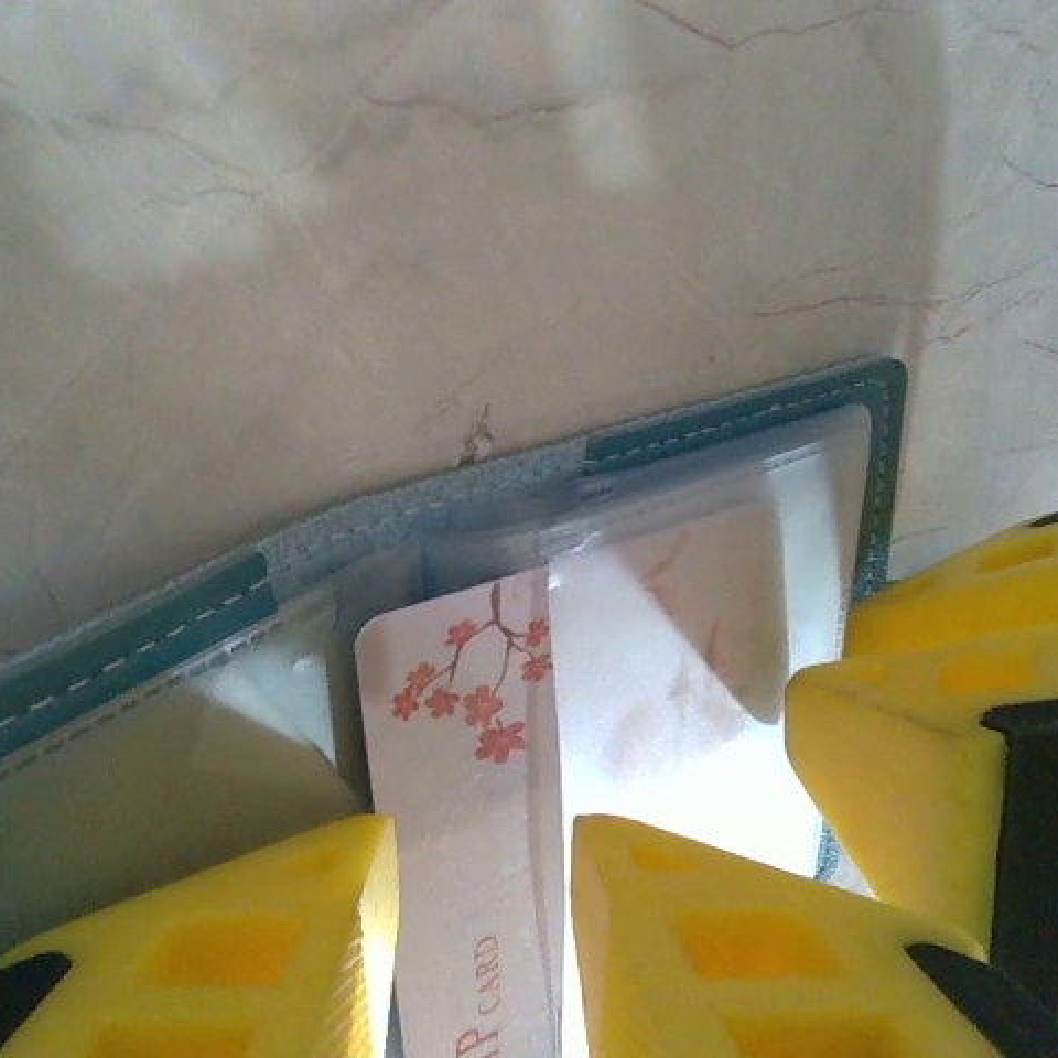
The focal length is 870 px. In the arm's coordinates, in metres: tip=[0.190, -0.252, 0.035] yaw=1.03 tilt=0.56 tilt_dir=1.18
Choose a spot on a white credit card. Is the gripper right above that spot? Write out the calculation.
White credit card: at (470, 717)
Spot straight below the gripper: (453, 825)
Gap right in the image ≈ 0.003 m
Gap up in the image ≈ 0.013 m
Image right, in the arm's axes = (cos(yaw), sin(yaw)) = (cos(1.03), sin(1.03)) = (0.515, 0.857)
Image up, in the arm's axes = (-sin(yaw), cos(yaw)) = (-0.857, 0.515)
Move = gap right * image right + gap up * image up = 0.003 * (0.515, 0.857) + 0.013 * (-0.857, 0.515) = (-0.010, 0.009) m
Goal = tip + move = (0.190, -0.252) + (-0.010, 0.009) = (0.180, -0.243) m
Distance to move = sqrt((-0.010)^2 + 0.009^2) = 0.013 m
Lined up (within 0.02 m)? 0.013 < 0.02, so yes
